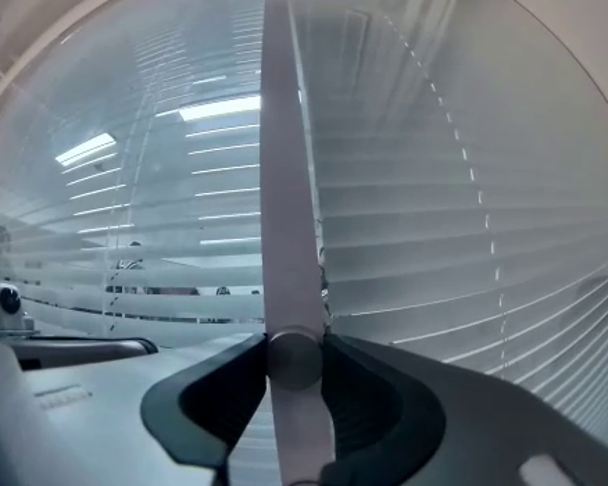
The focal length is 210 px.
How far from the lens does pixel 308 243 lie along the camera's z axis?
110mm

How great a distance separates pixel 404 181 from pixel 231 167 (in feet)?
0.49

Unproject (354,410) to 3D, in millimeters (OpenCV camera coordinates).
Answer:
(21, 68, 73)

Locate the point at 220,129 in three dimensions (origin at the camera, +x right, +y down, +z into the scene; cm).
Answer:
(-8.2, -11.1, 18.0)

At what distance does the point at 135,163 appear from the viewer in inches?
6.96

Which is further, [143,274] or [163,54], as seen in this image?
[163,54]

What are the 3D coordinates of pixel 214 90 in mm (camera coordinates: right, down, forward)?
(-102, -175, 196)

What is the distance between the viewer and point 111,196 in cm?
17.1

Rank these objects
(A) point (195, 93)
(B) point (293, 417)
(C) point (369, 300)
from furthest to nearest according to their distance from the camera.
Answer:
(A) point (195, 93) > (C) point (369, 300) > (B) point (293, 417)

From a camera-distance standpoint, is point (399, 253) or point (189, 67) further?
point (189, 67)

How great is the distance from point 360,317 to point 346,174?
0.11m

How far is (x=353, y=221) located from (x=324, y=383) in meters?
0.11

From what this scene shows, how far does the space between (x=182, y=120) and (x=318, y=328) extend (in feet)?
0.79

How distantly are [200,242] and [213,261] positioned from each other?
0.80 inches

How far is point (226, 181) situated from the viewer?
0.555 feet

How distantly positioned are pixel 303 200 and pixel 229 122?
0.14 meters

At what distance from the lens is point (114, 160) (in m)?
0.18

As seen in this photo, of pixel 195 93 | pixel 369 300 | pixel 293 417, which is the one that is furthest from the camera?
pixel 195 93

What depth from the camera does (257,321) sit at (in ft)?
0.48

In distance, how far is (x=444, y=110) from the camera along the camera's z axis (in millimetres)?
177

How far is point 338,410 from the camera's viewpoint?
0.09 meters

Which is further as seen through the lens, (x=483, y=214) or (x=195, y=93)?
(x=195, y=93)

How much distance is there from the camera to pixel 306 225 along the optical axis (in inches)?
4.35
